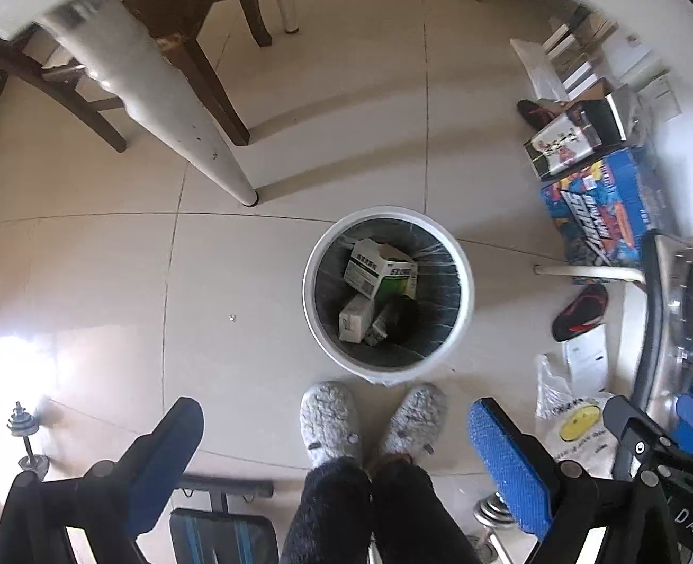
Query: Compute the depth of pixel column 533, row 242 in camera coordinates.
Result: 752 mm, roughly.
Query: From where the camera sits, does the floor at column 92, row 274 lie nearer than the white bin at column 386, row 289?
Result: No
Query: Give me the depth of pixel column 507, row 347.
Result: Maybe 743 mm.
Query: Depth-wise, which is further back, pixel column 432, row 297 or pixel column 377, row 137?
Result: pixel column 377, row 137
Query: Which object lies further away from the lens, pixel column 206, row 463 or pixel column 591, row 209?
Result: Pixel column 206, row 463.
